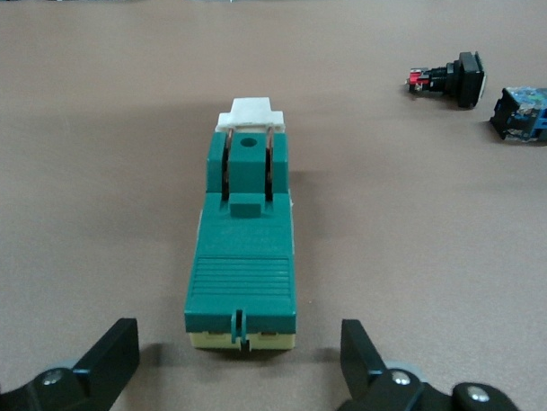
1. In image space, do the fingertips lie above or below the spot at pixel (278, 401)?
above
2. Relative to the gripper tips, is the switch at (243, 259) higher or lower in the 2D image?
higher
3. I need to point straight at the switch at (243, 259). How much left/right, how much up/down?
right by 0.2 centimeters, up by 4.2 centimeters
